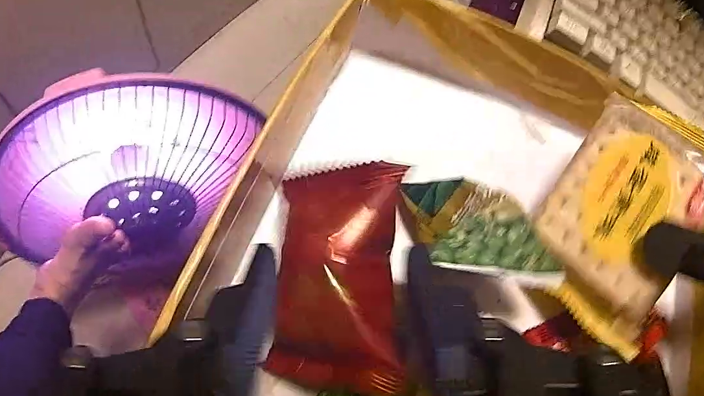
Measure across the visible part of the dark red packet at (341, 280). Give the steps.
Actual size ≈ 3.3 cm
Edges: (278, 280), (392, 281)
Apparent size = sqrt((392 - 278)^2 + (281 - 280)^2) = 114 px
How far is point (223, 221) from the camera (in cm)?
10.9
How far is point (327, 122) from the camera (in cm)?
17.2
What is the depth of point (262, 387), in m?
0.114
